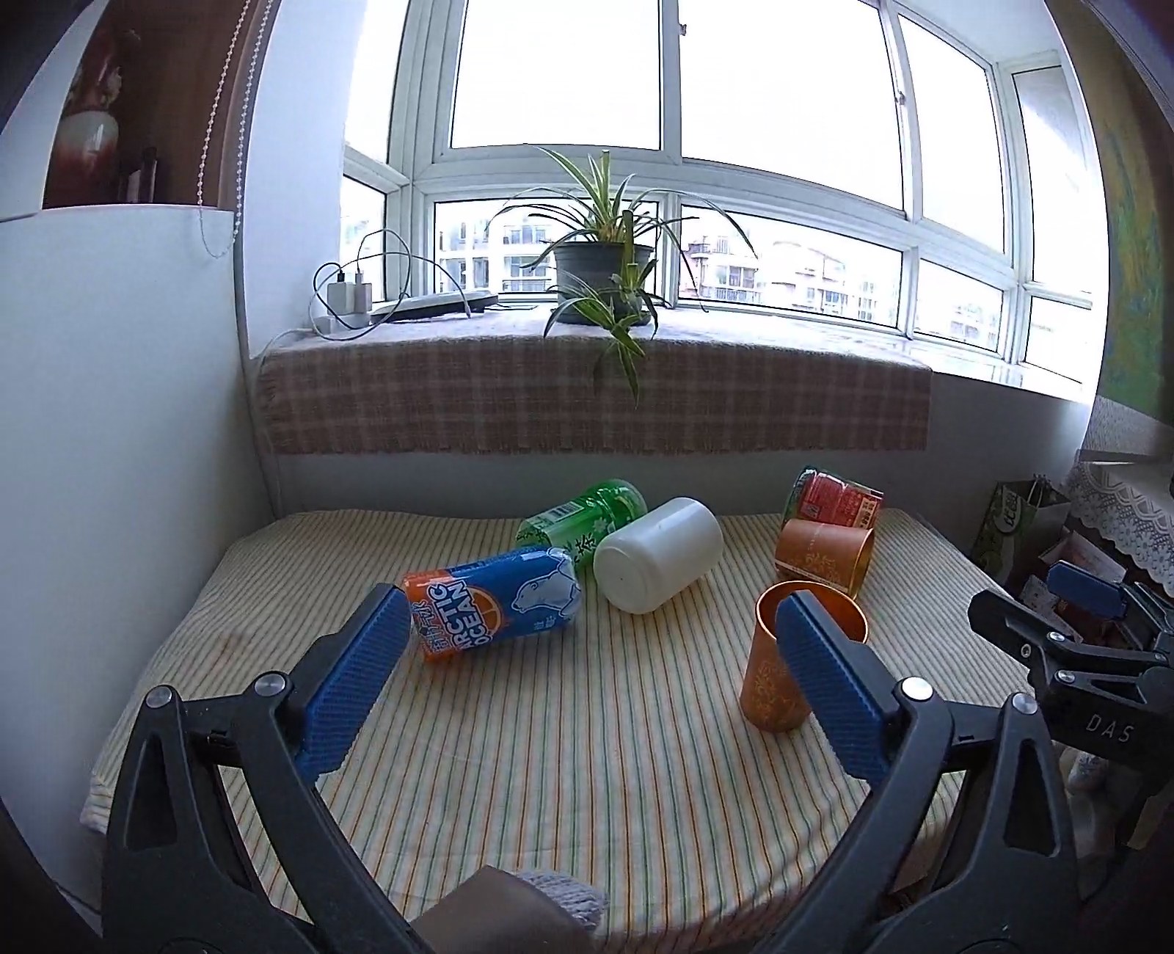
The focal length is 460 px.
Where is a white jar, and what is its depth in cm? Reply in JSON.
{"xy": [670, 548], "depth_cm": 34.2}
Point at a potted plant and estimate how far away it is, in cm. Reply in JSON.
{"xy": [601, 253], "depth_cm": 53.0}
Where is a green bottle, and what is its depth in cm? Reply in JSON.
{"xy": [577, 525], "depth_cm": 38.8}
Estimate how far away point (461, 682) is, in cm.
28.4
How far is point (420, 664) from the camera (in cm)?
29.4
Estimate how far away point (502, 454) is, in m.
0.520
